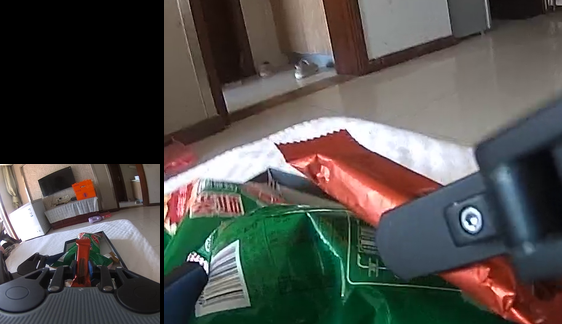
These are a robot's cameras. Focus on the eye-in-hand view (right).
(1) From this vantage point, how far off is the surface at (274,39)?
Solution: roughly 3.77 m
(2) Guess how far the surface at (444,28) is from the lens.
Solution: roughly 3.27 m
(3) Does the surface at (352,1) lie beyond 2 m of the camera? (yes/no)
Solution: yes
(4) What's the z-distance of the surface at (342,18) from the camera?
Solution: roughly 2.80 m
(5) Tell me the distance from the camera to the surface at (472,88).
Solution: roughly 2.29 m
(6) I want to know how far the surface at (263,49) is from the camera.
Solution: roughly 3.73 m
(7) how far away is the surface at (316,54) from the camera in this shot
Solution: roughly 3.43 m
